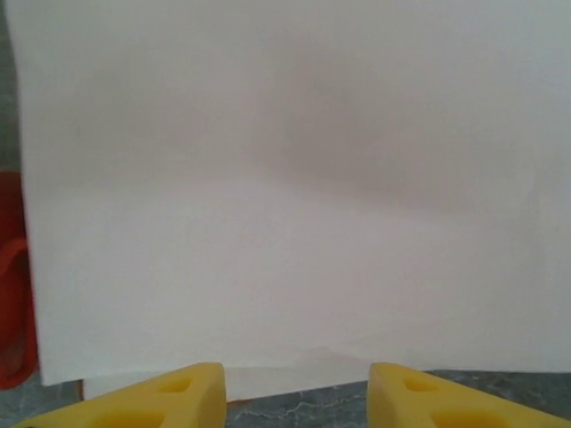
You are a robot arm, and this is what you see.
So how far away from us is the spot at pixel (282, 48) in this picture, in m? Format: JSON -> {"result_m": 0.142}
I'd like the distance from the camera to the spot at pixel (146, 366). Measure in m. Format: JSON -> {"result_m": 0.146}
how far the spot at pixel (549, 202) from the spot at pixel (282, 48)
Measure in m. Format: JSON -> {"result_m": 0.094}
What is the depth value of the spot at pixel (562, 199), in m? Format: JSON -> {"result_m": 0.132}
